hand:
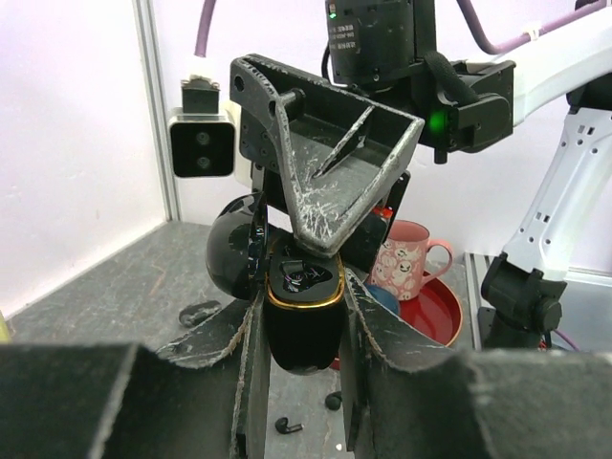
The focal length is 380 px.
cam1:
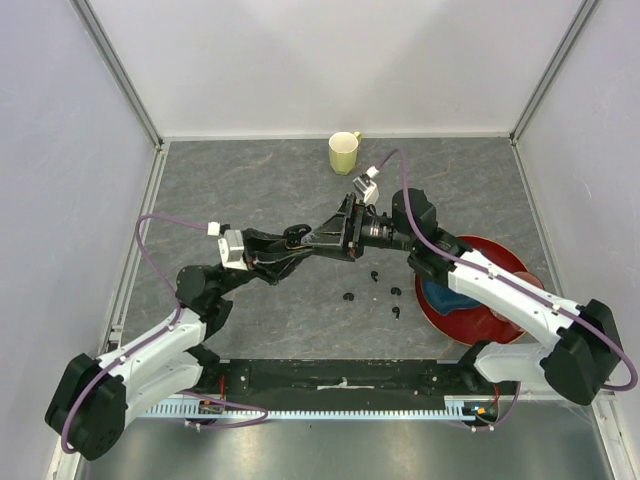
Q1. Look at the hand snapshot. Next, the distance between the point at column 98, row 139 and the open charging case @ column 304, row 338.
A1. The real-world distance between the point at column 98, row 139 and the open charging case @ column 304, row 338 is approximately 78.8 cm.

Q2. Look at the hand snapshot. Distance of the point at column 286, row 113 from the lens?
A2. The distance between the lens and the point at column 286, row 113 is 17.1 cm.

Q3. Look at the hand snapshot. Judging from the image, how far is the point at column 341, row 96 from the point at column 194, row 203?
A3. Straight-line distance, the point at column 341, row 96 to the point at column 194, row 203: 85.1 cm.

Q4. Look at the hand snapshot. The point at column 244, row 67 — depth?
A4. Relative to the camera, the point at column 244, row 67 sits at a depth of 18.2 cm.

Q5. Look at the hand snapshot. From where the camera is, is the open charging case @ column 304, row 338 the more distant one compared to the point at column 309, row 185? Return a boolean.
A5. False

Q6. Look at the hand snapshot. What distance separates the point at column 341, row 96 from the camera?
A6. Measured from the camera, the point at column 341, row 96 is 17.0 cm away.

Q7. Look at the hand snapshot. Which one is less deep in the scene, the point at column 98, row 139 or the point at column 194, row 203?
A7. Of the two, the point at column 98, row 139 and the point at column 194, row 203, the one nearest the camera is the point at column 98, row 139.

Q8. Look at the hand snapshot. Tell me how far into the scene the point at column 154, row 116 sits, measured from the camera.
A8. In camera coordinates, the point at column 154, row 116 has a depth of 87.6 cm.

